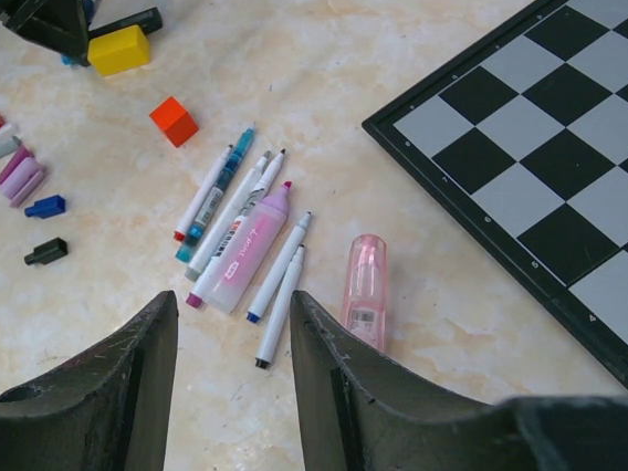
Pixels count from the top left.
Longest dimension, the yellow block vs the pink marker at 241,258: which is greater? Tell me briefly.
Probably the pink marker.

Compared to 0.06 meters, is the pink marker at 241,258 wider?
no

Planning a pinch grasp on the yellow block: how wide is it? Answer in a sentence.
My estimate is 0.034 meters.

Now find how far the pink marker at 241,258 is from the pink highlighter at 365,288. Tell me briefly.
About 0.086 meters, straight-line.

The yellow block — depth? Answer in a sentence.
The yellow block sits about 0.433 meters away.

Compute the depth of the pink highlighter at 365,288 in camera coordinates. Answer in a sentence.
Its depth is about 0.279 meters.

